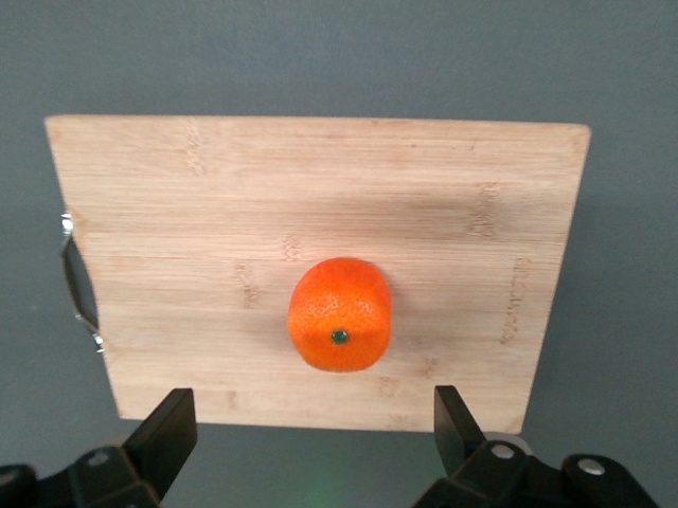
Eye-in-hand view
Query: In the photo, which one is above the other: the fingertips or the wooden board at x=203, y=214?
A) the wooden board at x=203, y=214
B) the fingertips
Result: A)
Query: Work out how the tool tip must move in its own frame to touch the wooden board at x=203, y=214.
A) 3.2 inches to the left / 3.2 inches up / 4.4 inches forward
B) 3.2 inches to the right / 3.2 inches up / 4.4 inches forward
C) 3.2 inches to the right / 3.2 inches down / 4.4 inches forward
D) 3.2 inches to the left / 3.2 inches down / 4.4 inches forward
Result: A)
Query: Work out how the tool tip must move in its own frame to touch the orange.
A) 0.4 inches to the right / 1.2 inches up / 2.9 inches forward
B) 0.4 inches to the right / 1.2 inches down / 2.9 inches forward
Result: A)
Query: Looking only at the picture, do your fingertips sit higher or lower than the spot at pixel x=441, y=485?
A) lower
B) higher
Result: B)
